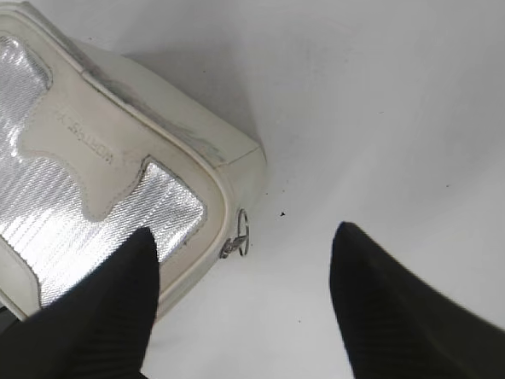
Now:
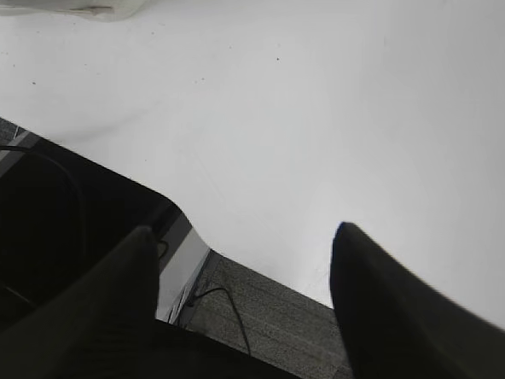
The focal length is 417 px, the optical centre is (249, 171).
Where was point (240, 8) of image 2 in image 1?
[278, 284]
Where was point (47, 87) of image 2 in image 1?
hidden
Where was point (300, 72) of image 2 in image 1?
[320, 343]
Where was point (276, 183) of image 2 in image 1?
out of view
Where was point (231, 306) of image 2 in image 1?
out of view
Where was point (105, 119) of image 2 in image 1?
[155, 342]
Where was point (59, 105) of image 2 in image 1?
hidden
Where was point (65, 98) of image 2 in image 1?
hidden
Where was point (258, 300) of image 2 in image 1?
out of view
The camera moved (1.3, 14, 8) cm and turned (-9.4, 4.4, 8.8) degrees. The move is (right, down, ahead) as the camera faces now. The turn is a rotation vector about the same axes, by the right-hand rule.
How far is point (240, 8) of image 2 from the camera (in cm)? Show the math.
Match in image 1: (278, 284)
Lens distortion: small
Corrected for the turn = (278, 284) rotated by (9.4, -4.4, -8.8) degrees = (257, 210)
Shift in y = 210 - 8 = 202 px
Pixels from centre = 210 - 171 = 39 px
Depth = (focal length * move down - pixels from centre * move ahead) / shift = (417 * 14 - 39 * 8) / 202 = (5838 - 312) / 202 = 5526 / 202 = 27.4 cm
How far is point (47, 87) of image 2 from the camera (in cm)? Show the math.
Match in image 1: hidden, so can't triangulate
Depth by eye: about 30.4 cm
